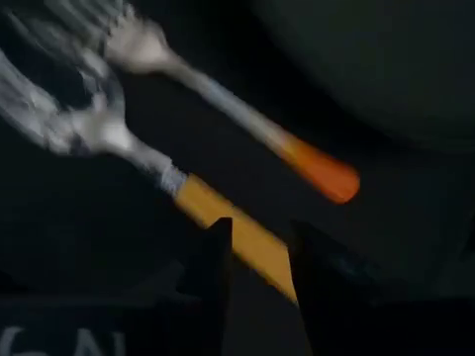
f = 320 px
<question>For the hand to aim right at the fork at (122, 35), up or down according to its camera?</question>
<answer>up</answer>
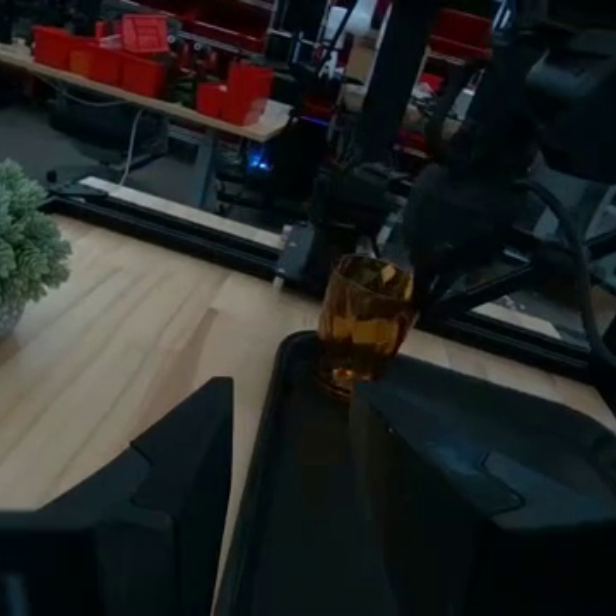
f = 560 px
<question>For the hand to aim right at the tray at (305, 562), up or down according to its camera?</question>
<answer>down</answer>
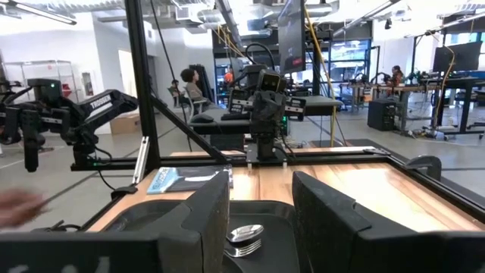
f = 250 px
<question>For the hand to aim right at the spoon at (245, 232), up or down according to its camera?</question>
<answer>down</answer>
